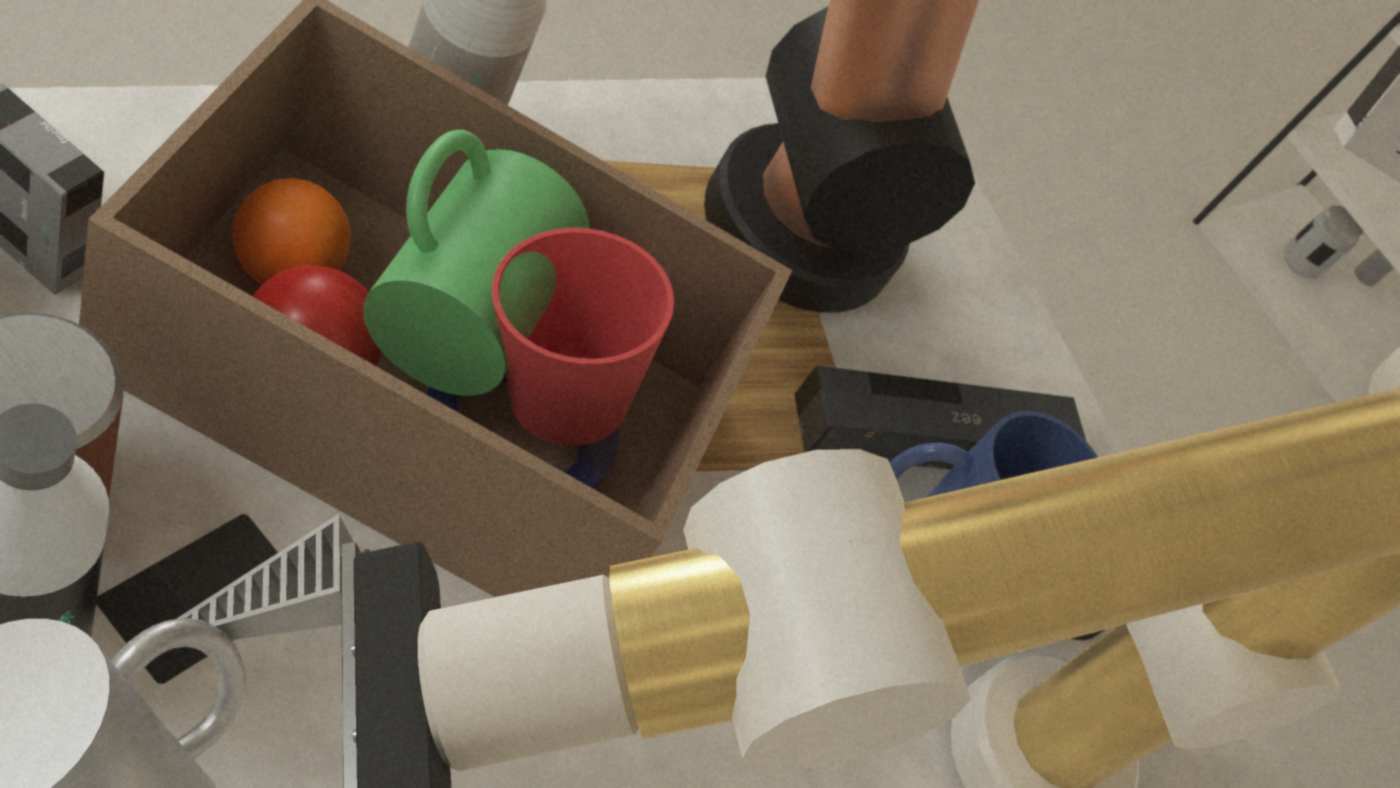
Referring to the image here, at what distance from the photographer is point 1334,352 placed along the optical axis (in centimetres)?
244.0

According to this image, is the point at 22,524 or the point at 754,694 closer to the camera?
the point at 754,694

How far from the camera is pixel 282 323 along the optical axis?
2.304ft

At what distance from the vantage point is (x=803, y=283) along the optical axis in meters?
0.97

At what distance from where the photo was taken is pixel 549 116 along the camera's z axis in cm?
100.9

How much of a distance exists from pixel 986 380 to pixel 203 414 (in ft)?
1.68

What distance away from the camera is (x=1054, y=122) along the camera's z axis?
2.52 meters

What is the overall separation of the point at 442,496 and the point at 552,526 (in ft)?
0.20

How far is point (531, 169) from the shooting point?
2.620 ft

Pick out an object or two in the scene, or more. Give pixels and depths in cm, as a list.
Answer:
- mug [97,710]: 48.9 cm

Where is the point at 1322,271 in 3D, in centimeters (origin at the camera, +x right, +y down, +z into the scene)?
(101.9, -20.0, 250.0)

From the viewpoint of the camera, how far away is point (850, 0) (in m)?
0.83

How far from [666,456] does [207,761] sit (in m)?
0.30

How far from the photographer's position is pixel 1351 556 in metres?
0.56

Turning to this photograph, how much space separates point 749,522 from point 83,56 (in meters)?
1.61

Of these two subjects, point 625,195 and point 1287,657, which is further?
point 625,195

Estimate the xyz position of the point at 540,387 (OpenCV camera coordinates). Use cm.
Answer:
(-7.9, -0.3, 75.7)

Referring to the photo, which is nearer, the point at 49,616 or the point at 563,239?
the point at 49,616
